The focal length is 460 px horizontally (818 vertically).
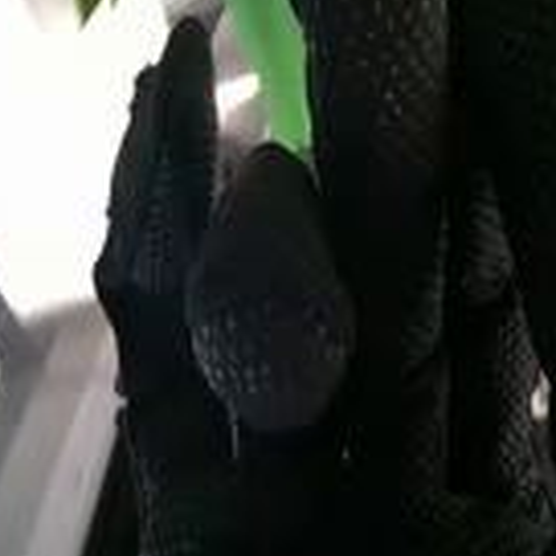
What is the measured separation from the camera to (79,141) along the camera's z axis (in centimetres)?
289.7

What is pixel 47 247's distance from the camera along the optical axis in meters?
3.23

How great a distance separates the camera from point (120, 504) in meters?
2.91

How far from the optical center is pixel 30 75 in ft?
9.04

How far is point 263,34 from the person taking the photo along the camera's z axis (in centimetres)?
150.7

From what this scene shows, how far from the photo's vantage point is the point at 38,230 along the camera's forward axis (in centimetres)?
318.4

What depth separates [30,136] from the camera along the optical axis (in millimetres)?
2915

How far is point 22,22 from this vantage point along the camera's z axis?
8.654 ft

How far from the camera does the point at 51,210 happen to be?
311.0cm
